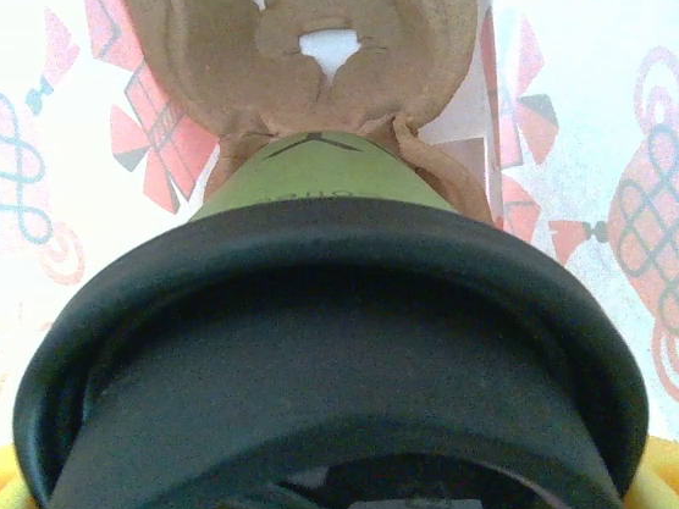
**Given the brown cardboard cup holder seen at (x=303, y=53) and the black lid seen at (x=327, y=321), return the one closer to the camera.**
black lid

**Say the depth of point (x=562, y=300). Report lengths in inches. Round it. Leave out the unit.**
3

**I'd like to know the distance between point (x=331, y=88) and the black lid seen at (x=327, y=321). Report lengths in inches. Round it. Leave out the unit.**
6

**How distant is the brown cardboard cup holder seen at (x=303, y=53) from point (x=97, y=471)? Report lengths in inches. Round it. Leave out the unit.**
7

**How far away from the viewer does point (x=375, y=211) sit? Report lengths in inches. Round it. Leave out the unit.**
3

